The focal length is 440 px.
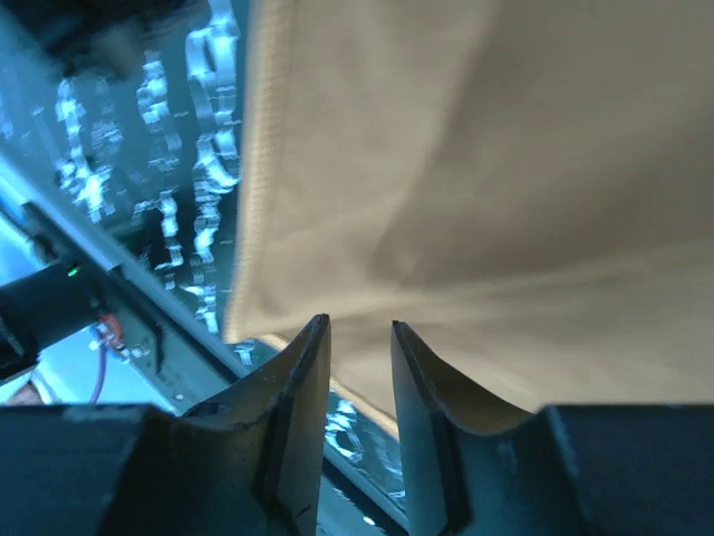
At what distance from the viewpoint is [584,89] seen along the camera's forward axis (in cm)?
11.4

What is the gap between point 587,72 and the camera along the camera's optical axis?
0.112 meters

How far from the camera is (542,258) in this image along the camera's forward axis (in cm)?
13.9

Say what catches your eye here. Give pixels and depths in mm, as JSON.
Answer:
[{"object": "napkin", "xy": [469, 168], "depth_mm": 140}]

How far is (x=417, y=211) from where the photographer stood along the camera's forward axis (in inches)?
6.23

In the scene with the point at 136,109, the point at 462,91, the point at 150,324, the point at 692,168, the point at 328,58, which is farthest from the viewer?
the point at 150,324

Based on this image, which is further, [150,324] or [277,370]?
[150,324]

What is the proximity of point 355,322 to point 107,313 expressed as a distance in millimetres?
297

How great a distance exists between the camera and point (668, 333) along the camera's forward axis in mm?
131

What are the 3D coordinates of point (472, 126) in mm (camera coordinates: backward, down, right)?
(-134, -45, 34)

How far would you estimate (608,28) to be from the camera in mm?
107

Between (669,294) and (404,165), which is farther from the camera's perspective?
(404,165)

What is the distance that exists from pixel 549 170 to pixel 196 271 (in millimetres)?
229

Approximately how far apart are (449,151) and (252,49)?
0.312 feet

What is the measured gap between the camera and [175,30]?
0.645 ft

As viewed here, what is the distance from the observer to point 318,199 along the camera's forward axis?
18.3 centimetres

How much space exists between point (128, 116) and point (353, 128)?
0.544ft

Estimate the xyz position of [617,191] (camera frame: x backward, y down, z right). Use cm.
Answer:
(-12.1, -2.3, 7.1)
